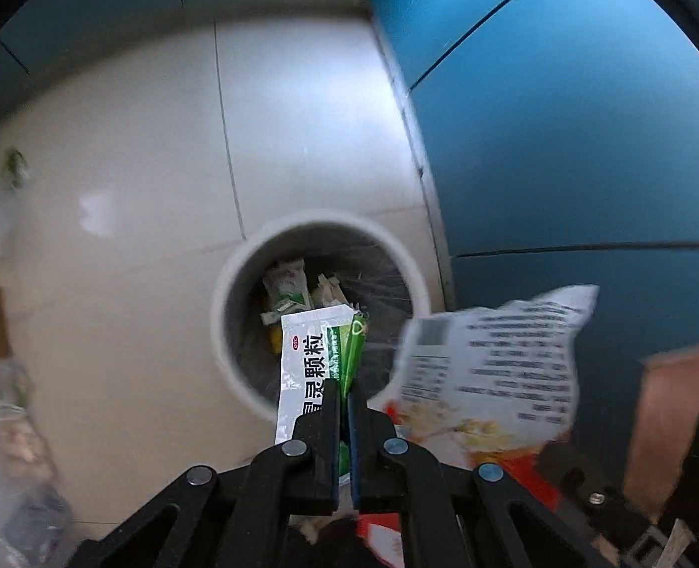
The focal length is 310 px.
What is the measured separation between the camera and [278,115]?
0.54 metres

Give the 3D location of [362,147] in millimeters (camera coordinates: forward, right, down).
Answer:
(597, 29, -293)

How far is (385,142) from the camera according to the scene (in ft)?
2.01

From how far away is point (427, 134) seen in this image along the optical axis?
493mm

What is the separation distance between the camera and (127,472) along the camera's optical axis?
17.22 inches

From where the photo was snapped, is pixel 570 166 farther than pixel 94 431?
No

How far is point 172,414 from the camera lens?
483 mm

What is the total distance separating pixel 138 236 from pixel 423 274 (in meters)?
0.59

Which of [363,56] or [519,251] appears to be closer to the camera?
[519,251]

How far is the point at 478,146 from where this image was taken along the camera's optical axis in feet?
1.28

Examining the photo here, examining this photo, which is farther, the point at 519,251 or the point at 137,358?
the point at 137,358

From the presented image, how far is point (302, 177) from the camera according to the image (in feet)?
1.84

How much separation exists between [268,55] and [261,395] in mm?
692

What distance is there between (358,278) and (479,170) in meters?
0.25

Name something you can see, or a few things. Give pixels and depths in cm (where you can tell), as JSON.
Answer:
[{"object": "white-and-green sachet", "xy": [307, 362]}, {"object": "floor", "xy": [148, 178], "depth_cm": 46.5}, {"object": "round white trash bin", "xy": [238, 367], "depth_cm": 30.8}]

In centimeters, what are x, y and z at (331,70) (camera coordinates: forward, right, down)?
(57.1, -3.5, -49.9)

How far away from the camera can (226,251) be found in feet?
1.70

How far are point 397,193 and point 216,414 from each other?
59.2 cm
